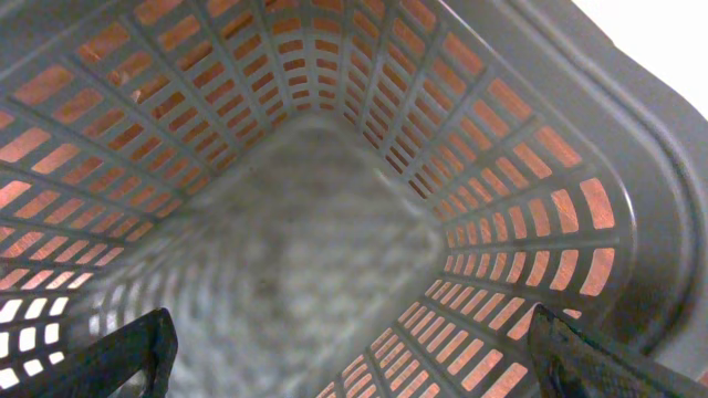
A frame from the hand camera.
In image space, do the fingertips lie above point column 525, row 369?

yes

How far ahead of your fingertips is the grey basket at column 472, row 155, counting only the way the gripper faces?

16.9 cm

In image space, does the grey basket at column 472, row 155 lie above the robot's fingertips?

yes

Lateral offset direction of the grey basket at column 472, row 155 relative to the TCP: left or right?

right

